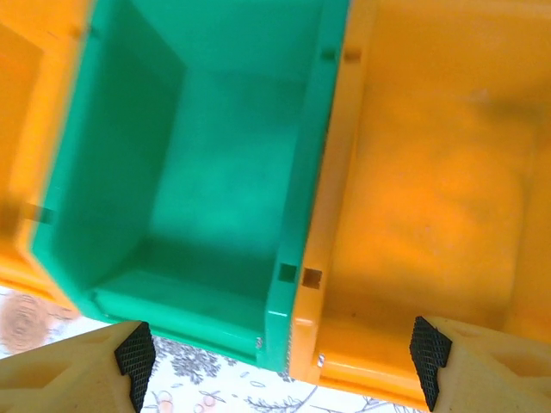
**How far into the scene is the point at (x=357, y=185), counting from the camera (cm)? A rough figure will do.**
Maybe 20 centimetres.

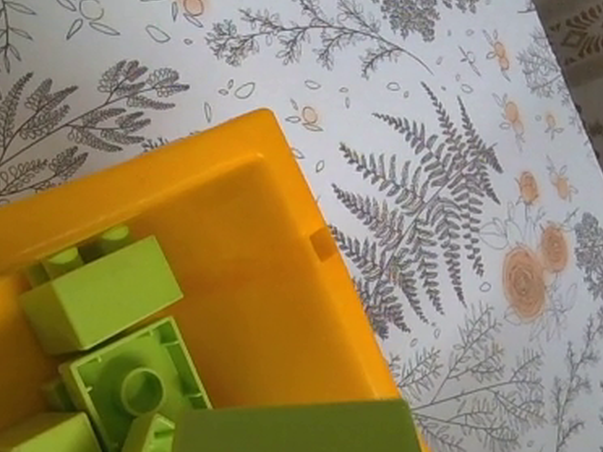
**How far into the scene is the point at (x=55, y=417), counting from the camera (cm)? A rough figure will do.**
Maybe 16 centimetres.

